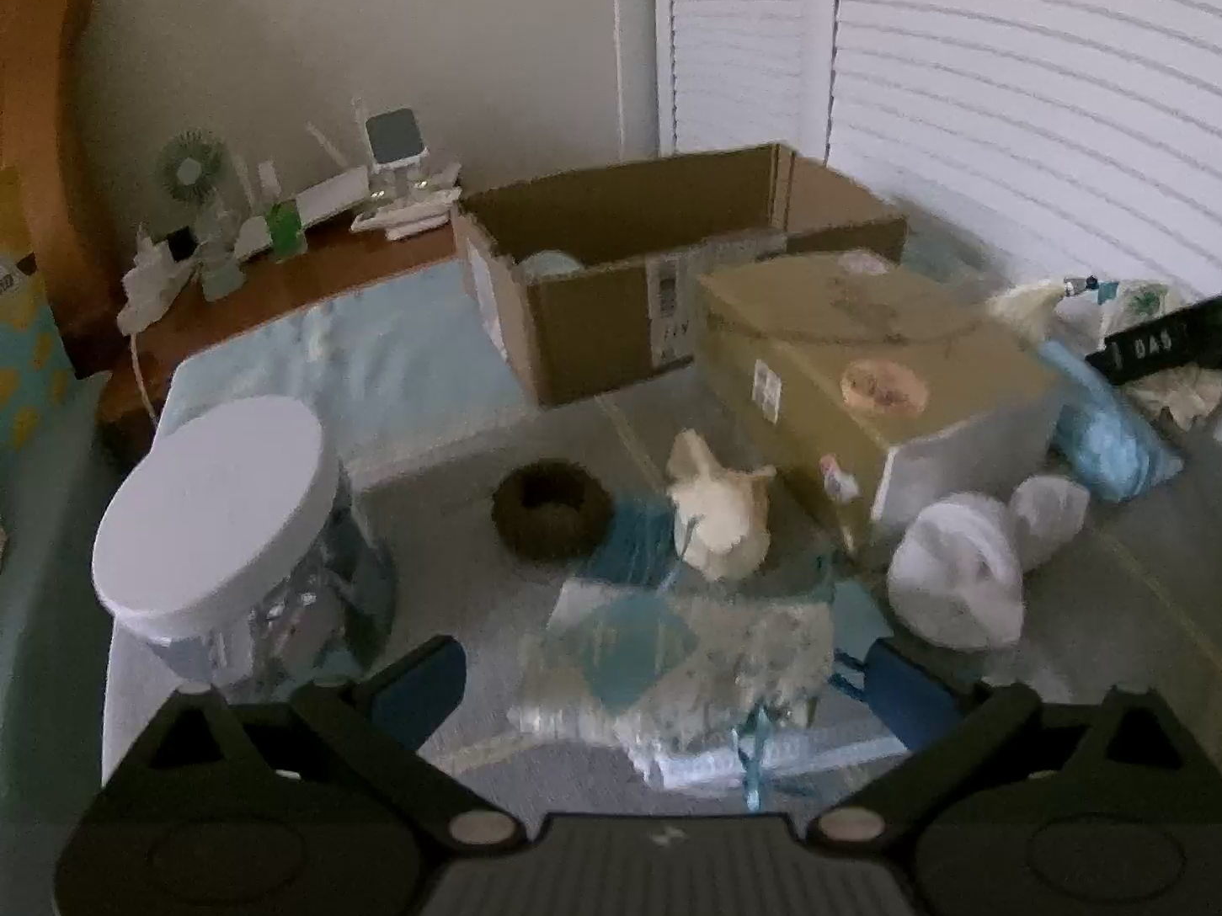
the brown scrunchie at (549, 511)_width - 1.8 inches
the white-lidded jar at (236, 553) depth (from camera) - 5.6 inches
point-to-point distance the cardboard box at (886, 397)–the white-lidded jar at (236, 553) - 7.9 inches
